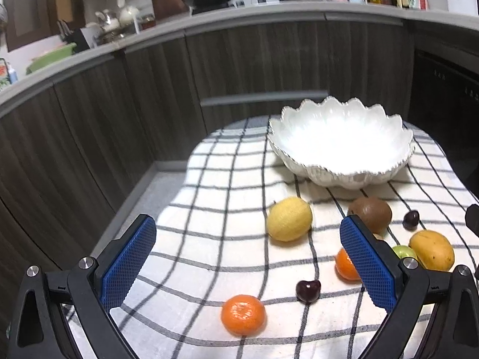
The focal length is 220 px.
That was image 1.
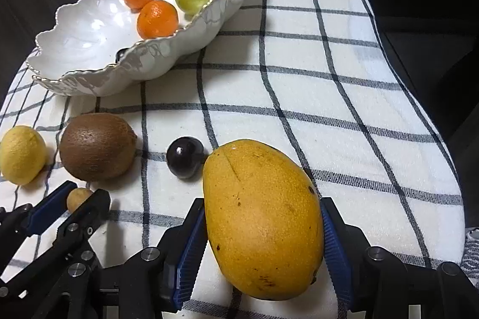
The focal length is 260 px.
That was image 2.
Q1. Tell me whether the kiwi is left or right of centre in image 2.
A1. left

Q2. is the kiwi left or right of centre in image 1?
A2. right

